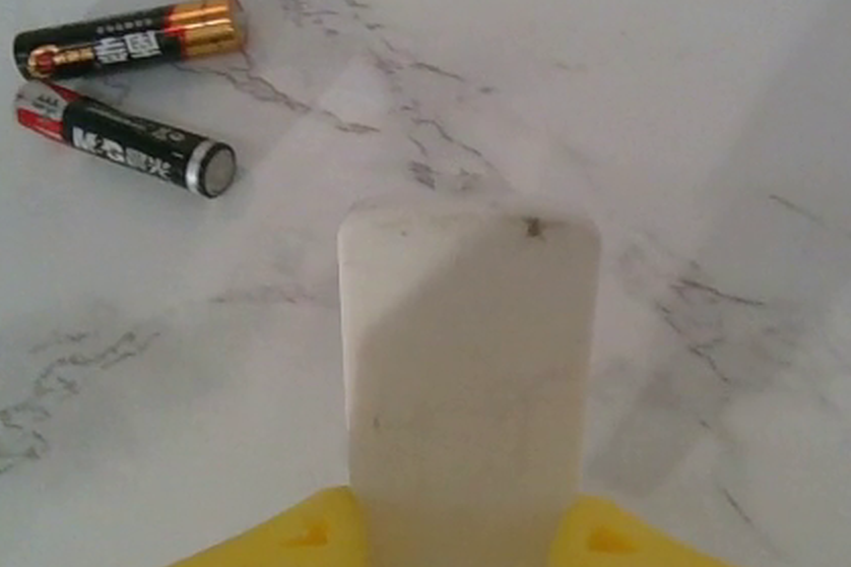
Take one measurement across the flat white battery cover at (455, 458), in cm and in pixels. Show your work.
Real span ≈ 2.4 cm
Opposite edges: (350, 458), (579, 458)
Apparent span = 579 − 350 = 229 px
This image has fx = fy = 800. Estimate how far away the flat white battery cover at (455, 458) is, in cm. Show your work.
Distance = focal length × real span ÷ apparent span = 800 × 2.4 ÷ 229 = 8.4 cm
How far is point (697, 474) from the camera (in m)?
0.115
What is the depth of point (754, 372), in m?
0.119
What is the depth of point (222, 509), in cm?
12.2
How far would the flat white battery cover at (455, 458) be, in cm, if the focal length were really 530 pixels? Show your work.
Distance = focal length × real span ÷ apparent span = 530 × 2.4 ÷ 229 = 5.6 cm
